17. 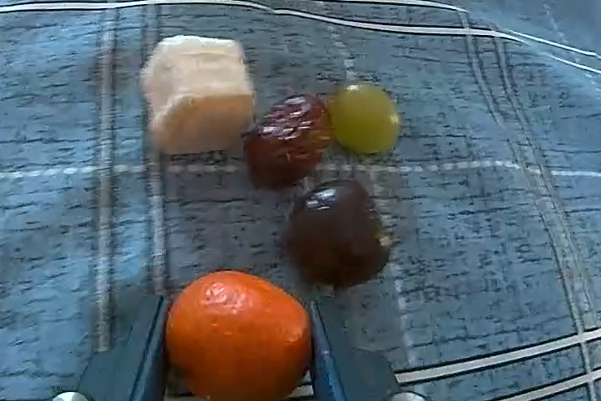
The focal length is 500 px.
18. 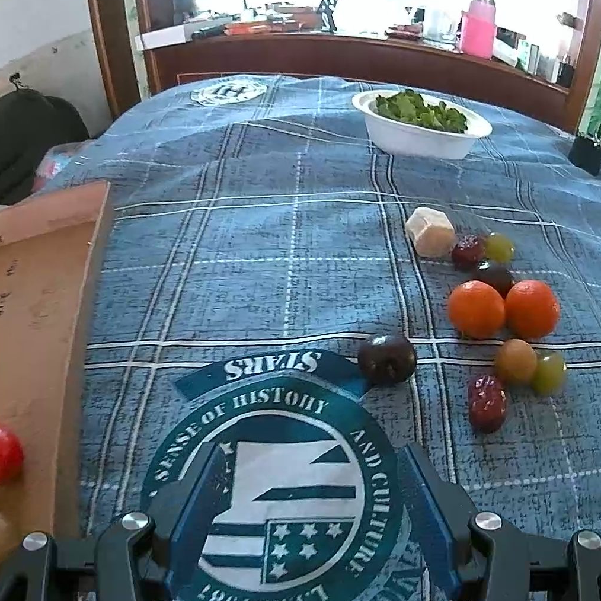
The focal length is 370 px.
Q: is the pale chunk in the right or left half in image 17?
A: left
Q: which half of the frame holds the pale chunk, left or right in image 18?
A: right
